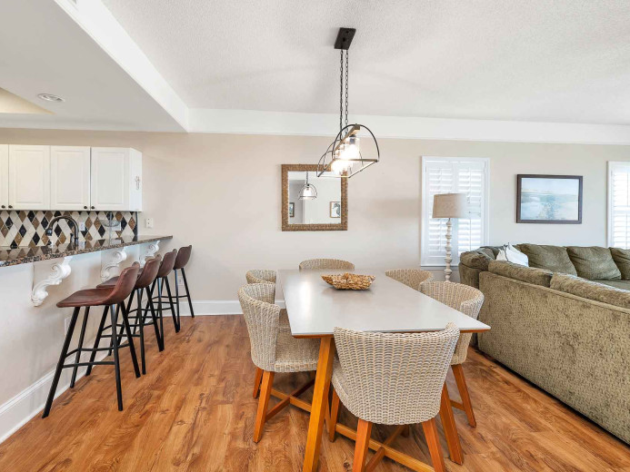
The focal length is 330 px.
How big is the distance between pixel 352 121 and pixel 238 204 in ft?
5.98

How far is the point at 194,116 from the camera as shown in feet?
13.4

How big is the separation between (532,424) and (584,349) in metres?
0.55

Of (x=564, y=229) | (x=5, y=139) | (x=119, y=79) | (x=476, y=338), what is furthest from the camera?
(x=564, y=229)

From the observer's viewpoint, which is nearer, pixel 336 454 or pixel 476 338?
pixel 336 454

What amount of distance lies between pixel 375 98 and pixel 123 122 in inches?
114

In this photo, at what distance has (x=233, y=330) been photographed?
3606 mm

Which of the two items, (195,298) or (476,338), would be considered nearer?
(476,338)

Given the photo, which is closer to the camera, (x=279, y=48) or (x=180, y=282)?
(x=279, y=48)

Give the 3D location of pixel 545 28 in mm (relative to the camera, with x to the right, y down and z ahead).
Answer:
(1660, -1495, 2402)

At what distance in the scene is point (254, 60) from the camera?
2.85 metres

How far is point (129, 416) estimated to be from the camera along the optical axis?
202 cm

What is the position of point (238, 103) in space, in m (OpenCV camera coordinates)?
(-0.91, -1.57, 3.91)

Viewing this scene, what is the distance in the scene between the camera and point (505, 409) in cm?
214

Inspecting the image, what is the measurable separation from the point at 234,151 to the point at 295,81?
131cm

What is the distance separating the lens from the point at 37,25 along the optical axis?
186 cm

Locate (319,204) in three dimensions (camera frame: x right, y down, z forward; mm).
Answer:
(56, -407, 4309)

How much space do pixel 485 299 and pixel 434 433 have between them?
6.05ft

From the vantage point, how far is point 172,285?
13.6 ft

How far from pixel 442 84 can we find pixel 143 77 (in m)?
2.79

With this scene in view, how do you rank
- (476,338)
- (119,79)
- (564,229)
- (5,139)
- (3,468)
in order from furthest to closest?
(564,229), (5,139), (476,338), (119,79), (3,468)

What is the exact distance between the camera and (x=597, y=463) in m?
1.67

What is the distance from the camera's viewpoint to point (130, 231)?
4.06 m
